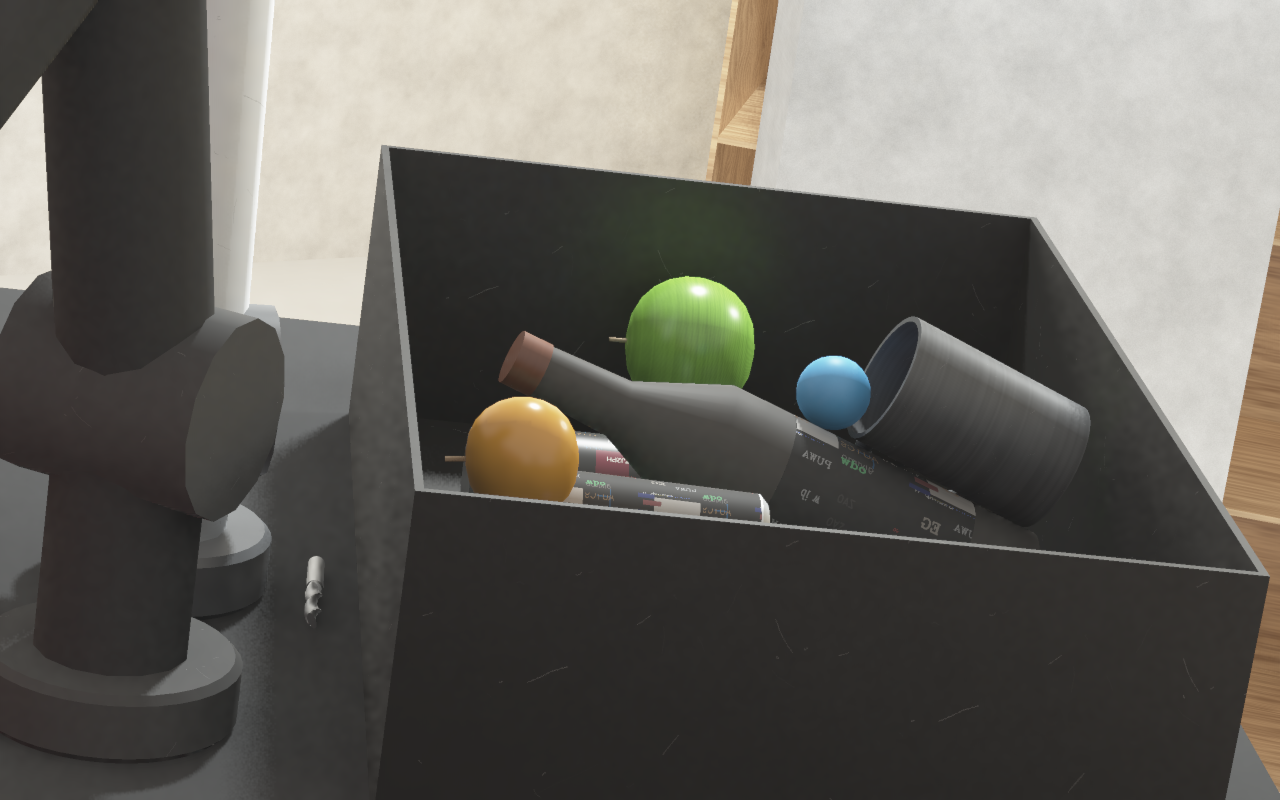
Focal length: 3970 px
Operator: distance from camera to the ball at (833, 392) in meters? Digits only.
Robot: 2.11
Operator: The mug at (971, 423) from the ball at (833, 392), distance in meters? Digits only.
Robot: 0.07
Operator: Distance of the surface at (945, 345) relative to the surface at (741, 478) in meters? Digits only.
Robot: 0.13
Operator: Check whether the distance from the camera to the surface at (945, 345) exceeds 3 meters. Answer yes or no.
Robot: No
